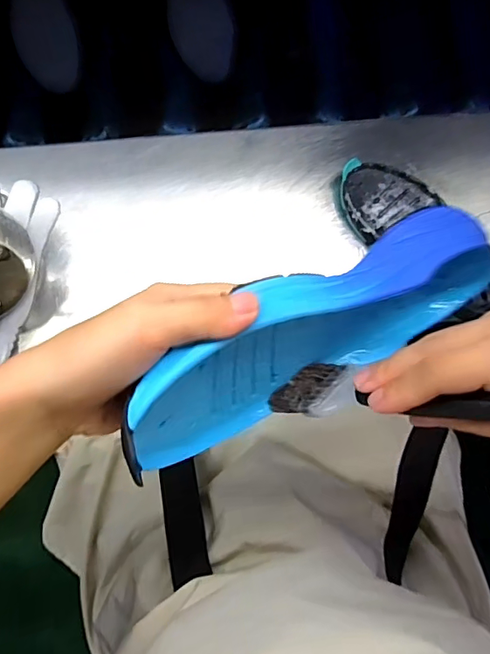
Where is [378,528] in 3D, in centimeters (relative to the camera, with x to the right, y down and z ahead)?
(11.3, 16.9, 43.9)

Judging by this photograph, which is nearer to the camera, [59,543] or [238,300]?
[238,300]

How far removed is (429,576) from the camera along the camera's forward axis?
0.43 metres

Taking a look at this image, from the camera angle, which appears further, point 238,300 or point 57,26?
point 57,26

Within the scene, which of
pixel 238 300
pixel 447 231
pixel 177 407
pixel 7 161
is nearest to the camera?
pixel 238 300

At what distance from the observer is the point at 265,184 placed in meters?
0.54

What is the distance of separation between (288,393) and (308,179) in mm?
323

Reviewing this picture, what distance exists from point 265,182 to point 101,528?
395 mm

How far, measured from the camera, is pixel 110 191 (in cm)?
53.4

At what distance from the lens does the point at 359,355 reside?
0.31 meters

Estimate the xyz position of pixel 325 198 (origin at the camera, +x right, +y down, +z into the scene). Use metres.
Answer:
(0.090, -0.146, 0.545)

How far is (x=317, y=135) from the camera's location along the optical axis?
21.74 inches

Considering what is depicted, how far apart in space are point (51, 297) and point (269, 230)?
249 mm

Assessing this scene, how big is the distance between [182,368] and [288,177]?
38.7 cm

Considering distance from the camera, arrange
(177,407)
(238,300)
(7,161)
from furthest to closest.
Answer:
1. (7,161)
2. (177,407)
3. (238,300)

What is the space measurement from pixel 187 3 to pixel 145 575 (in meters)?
0.61

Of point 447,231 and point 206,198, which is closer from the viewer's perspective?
point 447,231

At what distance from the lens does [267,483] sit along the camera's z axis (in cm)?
42.4

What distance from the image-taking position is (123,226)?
533mm

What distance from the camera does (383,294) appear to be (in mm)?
256

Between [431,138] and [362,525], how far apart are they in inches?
16.46

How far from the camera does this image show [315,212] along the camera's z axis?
1.781 feet

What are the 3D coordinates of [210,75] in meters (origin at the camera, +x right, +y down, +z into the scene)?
(-0.044, -0.322, 0.599)
